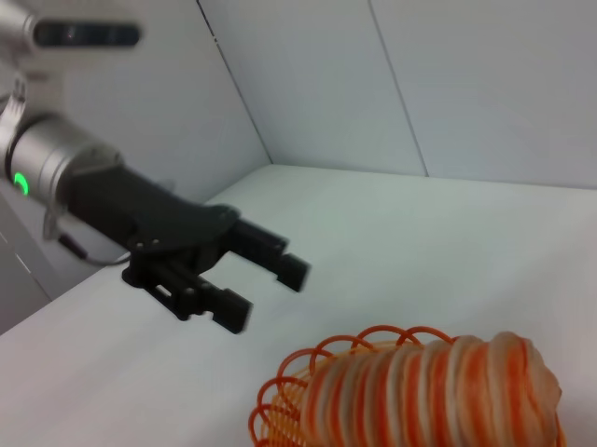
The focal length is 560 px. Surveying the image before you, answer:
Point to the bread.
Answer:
(438, 396)

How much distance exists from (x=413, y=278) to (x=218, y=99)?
0.662 metres

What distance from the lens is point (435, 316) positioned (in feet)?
1.575

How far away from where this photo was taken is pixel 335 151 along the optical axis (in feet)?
2.940

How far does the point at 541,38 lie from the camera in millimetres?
491

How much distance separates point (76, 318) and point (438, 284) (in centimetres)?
54.8

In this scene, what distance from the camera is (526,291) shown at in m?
0.459

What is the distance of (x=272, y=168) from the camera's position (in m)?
1.074

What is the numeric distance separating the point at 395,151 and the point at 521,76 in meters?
0.250

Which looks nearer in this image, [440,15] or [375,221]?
[440,15]

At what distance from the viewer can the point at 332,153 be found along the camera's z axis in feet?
2.981

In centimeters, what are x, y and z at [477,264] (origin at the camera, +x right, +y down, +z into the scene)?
(15.8, 3.7, 51.8)

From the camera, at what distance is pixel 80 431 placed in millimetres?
557

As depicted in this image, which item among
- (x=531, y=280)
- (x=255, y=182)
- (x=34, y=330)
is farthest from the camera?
(x=255, y=182)

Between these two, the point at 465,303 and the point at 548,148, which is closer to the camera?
the point at 465,303

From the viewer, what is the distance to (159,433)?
0.500 meters

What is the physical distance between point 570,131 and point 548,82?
5.1 centimetres

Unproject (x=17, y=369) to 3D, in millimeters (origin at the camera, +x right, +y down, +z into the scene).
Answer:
(-377, 190, 748)
